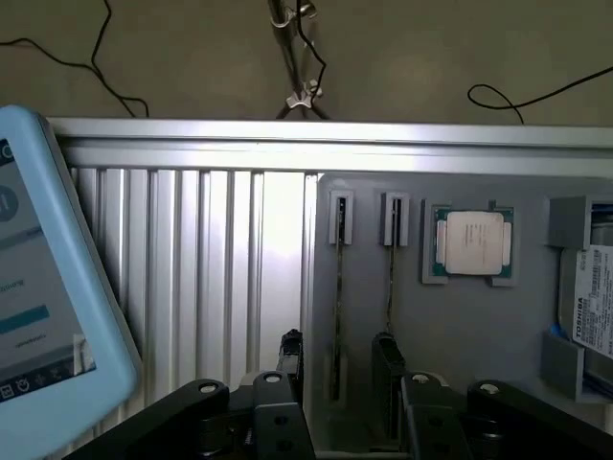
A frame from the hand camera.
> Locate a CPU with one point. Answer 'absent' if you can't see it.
(474, 241)
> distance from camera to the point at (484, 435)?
Around 9.1 cm
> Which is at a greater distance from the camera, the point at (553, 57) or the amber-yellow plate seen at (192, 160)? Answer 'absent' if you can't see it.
absent
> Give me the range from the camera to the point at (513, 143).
Around 26.7 cm
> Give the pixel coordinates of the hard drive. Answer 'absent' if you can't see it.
(594, 303)
